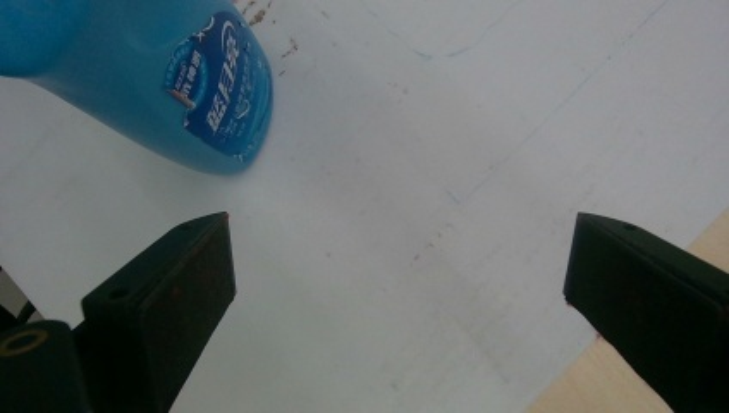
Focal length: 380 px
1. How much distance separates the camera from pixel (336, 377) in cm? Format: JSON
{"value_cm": 26.0}
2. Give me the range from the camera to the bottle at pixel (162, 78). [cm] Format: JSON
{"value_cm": 14.7}
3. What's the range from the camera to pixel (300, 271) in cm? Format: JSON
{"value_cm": 26.5}
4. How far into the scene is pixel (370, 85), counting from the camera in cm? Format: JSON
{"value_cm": 26.7}
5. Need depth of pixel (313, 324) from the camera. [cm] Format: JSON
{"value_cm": 26.3}
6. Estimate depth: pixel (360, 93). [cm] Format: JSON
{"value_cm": 26.7}
